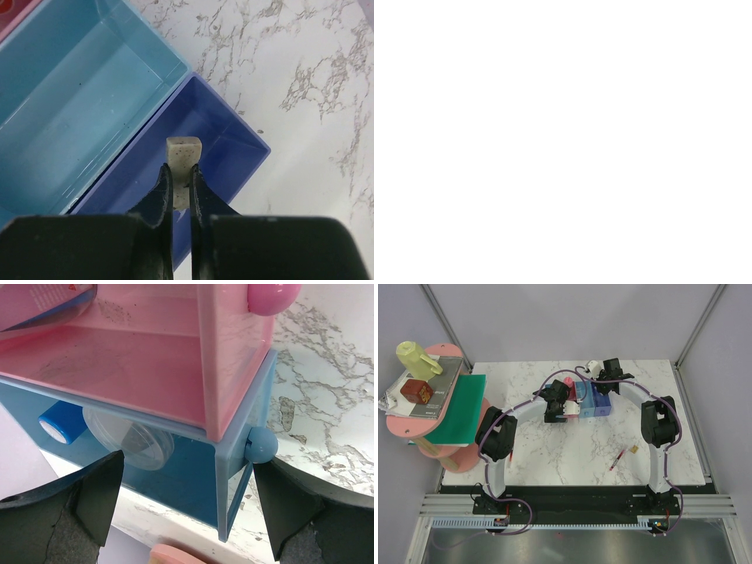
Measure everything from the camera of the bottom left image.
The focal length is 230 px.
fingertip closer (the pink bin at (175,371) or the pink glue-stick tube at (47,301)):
pink bin
